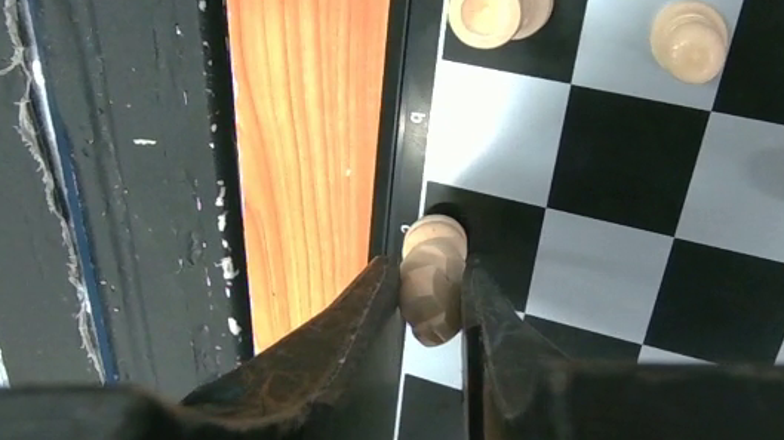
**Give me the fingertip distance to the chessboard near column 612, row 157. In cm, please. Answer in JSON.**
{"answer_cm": 5.1}

